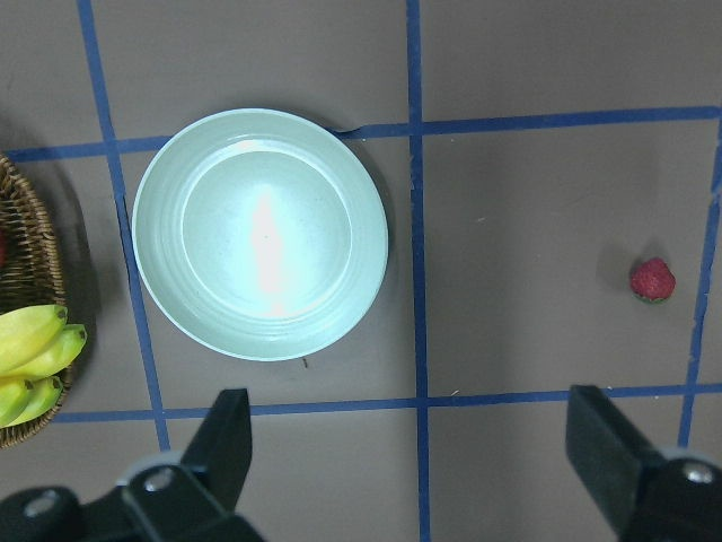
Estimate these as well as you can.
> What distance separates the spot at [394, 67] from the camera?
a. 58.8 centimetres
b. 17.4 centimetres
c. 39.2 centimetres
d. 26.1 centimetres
c.
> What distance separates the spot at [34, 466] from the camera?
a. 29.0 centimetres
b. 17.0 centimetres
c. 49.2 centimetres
c.
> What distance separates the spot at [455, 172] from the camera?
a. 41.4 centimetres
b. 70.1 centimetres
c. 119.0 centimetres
a.
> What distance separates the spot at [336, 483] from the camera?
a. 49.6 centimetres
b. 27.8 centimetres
a.
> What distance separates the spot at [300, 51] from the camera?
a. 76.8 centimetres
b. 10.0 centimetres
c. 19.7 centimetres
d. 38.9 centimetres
d.
